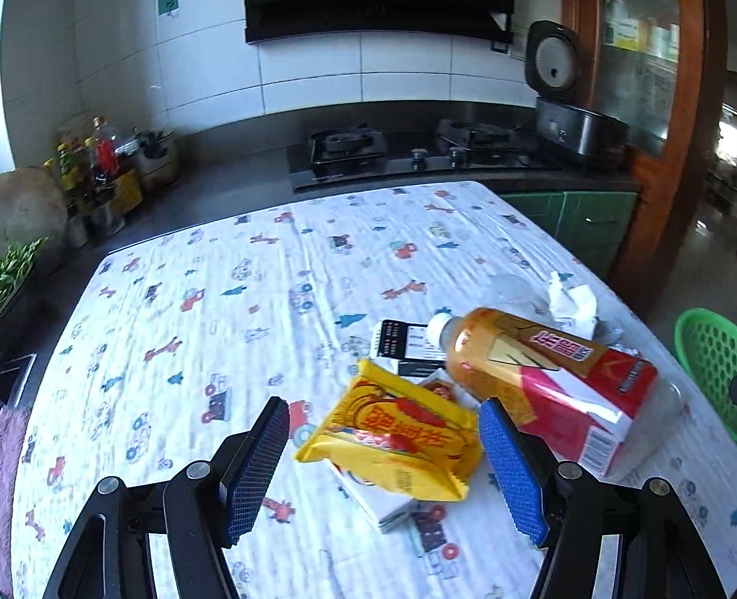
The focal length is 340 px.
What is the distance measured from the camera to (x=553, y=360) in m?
0.168

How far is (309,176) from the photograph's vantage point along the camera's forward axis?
28.93 inches

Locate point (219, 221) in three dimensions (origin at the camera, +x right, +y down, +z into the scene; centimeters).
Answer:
(-27.4, -14.5, 56.4)

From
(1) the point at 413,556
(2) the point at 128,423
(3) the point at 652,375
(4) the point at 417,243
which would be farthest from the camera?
(4) the point at 417,243

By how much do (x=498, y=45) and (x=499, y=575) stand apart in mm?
1435

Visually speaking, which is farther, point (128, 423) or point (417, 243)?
point (417, 243)

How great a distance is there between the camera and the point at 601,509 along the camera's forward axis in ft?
0.168

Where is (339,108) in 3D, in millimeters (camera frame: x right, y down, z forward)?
(-102, -636, 994)

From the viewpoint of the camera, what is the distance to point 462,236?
1.541 feet

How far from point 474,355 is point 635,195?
1118 mm

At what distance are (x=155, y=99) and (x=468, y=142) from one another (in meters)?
1.000

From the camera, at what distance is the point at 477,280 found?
1.275 ft

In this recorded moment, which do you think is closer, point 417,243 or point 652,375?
point 652,375

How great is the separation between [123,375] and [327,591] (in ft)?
1.000

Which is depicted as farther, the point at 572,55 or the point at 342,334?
the point at 572,55

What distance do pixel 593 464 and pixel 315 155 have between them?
836mm

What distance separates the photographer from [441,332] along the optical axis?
10.32 inches

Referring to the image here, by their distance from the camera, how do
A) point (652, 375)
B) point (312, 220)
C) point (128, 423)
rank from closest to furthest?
1. point (652, 375)
2. point (128, 423)
3. point (312, 220)

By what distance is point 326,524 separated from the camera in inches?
7.54

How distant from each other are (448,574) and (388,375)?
14.3 cm

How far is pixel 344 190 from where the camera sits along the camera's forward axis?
0.658m

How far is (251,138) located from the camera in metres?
0.971

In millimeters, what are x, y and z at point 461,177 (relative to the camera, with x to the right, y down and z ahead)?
(211, -284, 720)
